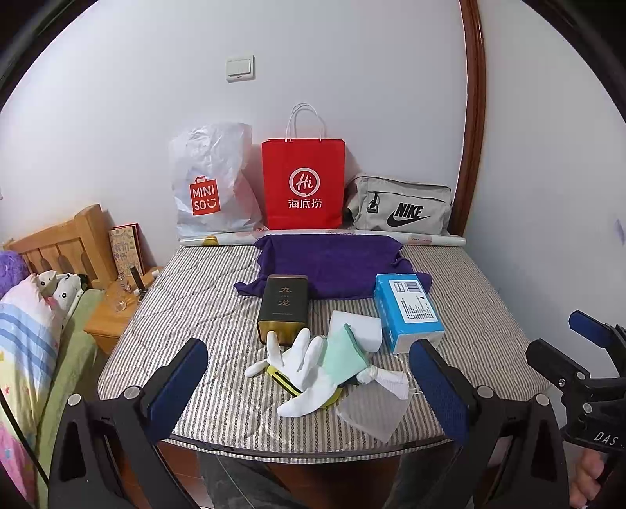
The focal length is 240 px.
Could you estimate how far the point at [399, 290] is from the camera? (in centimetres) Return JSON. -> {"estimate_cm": 42.3}
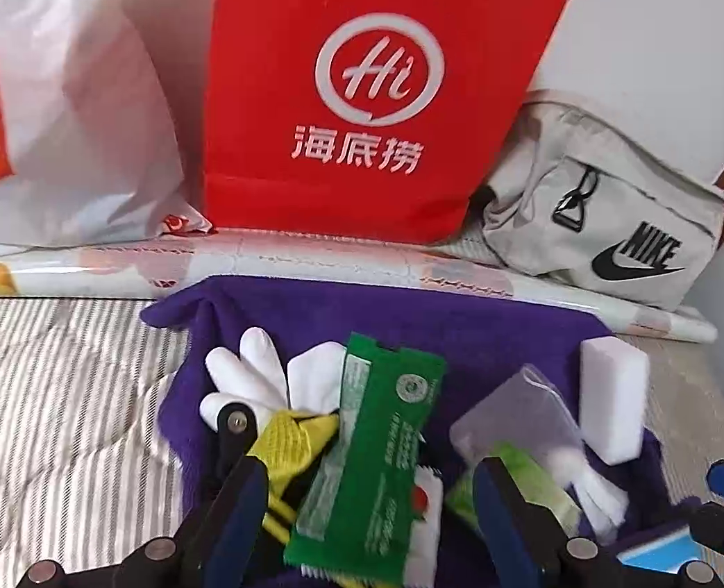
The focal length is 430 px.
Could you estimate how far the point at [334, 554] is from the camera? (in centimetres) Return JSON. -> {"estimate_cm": 16.5}
